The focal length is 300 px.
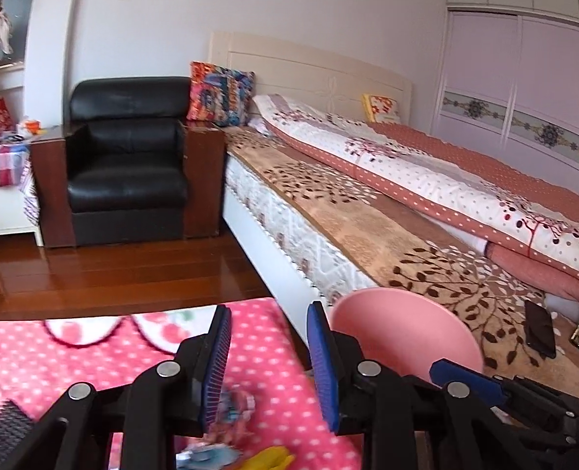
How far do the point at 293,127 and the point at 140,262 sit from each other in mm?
929

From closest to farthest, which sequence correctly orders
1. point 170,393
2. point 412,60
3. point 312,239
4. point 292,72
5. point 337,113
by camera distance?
point 170,393 < point 312,239 < point 292,72 < point 337,113 < point 412,60

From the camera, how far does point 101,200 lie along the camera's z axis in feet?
3.698

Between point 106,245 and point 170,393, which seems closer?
point 170,393

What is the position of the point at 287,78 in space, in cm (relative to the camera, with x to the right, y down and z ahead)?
(-0.3, -104.9, 184.3)

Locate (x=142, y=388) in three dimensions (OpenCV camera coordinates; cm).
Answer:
(-3.8, 4.1, 6.6)

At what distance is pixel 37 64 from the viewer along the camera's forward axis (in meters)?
1.095

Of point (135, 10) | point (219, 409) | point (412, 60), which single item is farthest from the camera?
point (412, 60)

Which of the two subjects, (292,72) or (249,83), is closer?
(249,83)

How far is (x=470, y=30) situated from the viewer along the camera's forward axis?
209.4 centimetres

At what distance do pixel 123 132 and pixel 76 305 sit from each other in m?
0.980

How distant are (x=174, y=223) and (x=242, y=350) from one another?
1158 mm

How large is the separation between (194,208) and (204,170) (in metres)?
0.189

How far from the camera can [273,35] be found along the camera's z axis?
172.7 cm

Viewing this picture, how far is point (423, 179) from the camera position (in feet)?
2.479

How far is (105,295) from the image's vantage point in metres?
1.012

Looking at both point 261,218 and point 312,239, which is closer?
point 312,239

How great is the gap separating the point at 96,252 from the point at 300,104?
52.74 inches

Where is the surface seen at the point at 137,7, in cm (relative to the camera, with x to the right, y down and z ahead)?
(-90.4, -141.7, 128.9)

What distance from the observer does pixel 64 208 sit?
1.071m

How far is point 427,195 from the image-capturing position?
0.733 metres

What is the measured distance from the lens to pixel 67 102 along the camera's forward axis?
1.353 meters

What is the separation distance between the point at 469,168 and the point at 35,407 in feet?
5.735
